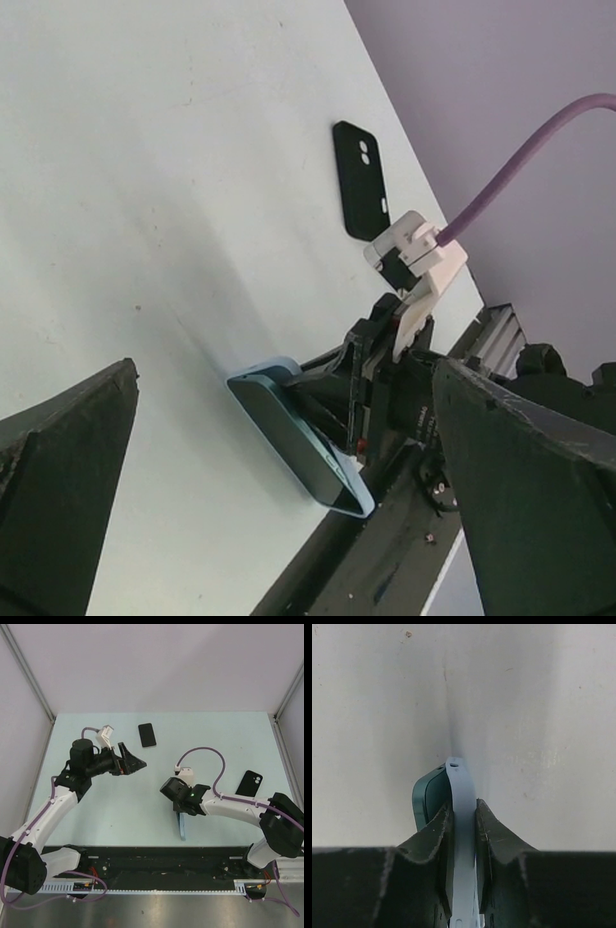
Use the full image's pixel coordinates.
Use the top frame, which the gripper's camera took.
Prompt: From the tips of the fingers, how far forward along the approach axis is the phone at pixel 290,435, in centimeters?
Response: About 9.8 cm.

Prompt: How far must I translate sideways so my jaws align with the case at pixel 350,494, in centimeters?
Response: 5.1 cm right.

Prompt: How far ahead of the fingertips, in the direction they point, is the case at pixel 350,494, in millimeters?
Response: About 60 mm.

